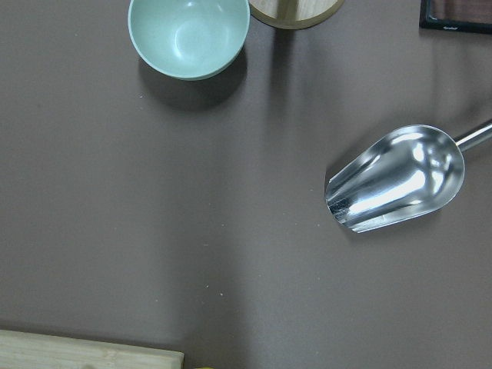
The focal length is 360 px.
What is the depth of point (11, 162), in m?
0.448
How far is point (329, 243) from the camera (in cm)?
42.5
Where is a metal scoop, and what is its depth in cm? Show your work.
Pixel: (409, 174)
Opposite edges: (398, 128), (425, 213)
Span in pixels = √((425 - 398)² + (213 - 128)²) = 89 px
Real span ≈ 9.7 cm
Depth = focal length · real span / span in pixels = 360 · 9.7 / 89 = 39.2 cm
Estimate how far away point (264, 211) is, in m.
0.431
